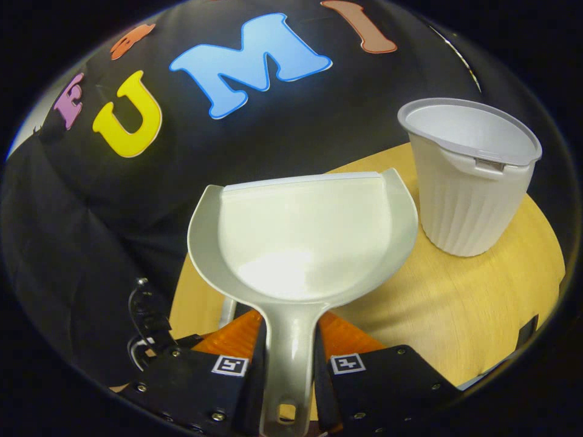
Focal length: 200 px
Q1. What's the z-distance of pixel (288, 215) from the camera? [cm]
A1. The distance from the camera to pixel (288, 215) is 18 cm.

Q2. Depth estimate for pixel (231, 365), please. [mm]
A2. The estimated depth of pixel (231, 365) from the camera is 60 mm.

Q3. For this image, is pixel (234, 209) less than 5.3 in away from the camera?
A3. no

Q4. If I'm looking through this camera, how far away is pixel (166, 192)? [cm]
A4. Pixel (166, 192) sits 59 cm from the camera.

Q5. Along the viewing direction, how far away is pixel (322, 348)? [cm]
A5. The depth of pixel (322, 348) is 8 cm.

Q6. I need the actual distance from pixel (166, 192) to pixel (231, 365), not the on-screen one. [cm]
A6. Straight-line distance, pixel (166, 192) to pixel (231, 365): 71 cm.

